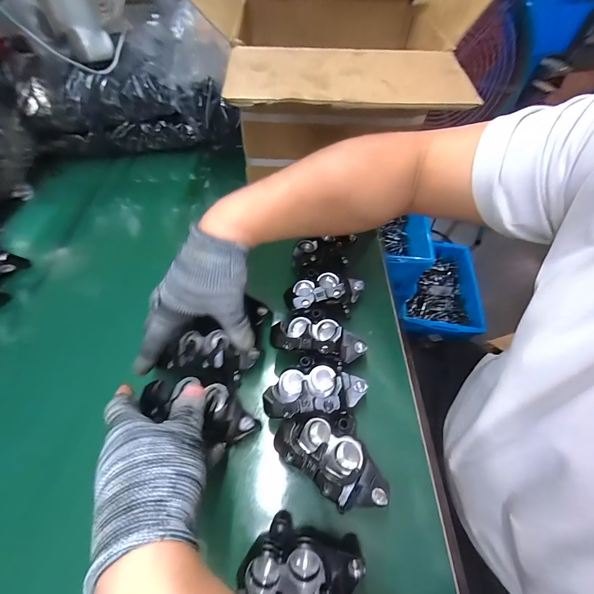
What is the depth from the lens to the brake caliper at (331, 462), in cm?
28.0
